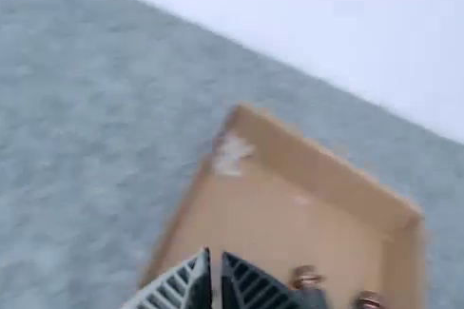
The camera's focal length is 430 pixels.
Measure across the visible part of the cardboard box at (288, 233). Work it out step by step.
Real size ≈ 16.1 cm
Edge pixels: (187, 192), (424, 288)
Apparent size = √((424 - 187)² + (288 - 192)²) = 256 px
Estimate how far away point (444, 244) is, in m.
0.365
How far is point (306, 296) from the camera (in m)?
0.257
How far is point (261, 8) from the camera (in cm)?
36.5
